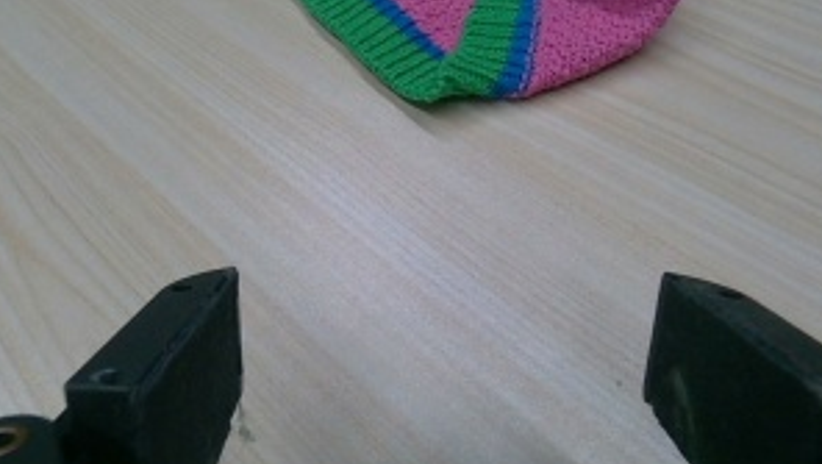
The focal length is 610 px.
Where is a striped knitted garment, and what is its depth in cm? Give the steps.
Pixel: (470, 15)
Opposite edges: (315, 15), (667, 15)
Size in pixels = 667 − 315 = 352 px
True size ≈ 11.6 cm
Distance from the camera = focal length × true size ÷ size in pixels = 610 × 11.6 ÷ 352 = 20.1 cm
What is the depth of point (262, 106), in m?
0.19
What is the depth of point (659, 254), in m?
0.15
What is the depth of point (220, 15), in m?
0.22
